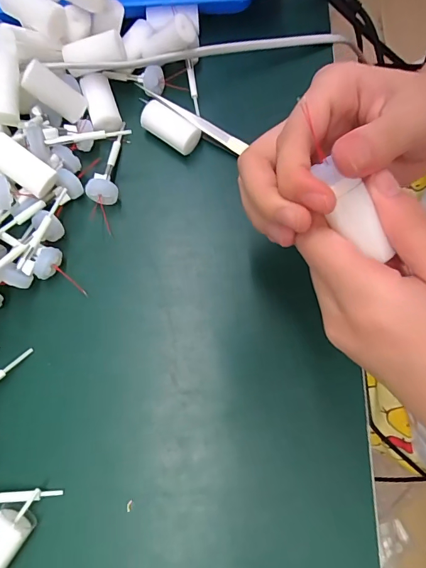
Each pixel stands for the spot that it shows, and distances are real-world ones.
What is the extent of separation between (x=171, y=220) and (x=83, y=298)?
0.262ft

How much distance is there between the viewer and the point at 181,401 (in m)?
0.236

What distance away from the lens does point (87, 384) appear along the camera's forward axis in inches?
9.45

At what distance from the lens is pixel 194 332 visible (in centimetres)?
24.8

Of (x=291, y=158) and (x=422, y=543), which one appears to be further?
(x=422, y=543)

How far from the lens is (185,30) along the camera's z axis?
269mm

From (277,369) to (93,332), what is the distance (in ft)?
0.386

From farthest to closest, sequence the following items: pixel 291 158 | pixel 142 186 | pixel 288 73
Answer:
pixel 288 73, pixel 142 186, pixel 291 158

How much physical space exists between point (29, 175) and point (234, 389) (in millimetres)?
184

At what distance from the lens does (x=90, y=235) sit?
0.264 meters

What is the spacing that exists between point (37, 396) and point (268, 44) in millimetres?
294

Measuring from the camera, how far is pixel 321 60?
0.315 metres

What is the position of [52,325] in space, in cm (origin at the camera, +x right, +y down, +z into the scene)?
(-10.2, 2.6, 24.8)

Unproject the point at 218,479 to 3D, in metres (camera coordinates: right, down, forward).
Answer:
(0.003, 0.112, 0.224)

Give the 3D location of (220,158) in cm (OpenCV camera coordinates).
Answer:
(0.6, -9.1, 28.5)

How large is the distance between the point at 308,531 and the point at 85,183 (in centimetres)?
25.5

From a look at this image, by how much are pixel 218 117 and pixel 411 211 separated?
0.230 meters

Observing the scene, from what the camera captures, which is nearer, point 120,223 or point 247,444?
point 247,444

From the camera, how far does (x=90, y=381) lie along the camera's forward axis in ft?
0.788

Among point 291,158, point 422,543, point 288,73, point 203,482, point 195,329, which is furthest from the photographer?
point 422,543

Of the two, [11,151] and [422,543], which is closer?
[11,151]

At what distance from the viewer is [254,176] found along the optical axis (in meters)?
0.173

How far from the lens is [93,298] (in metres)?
0.251
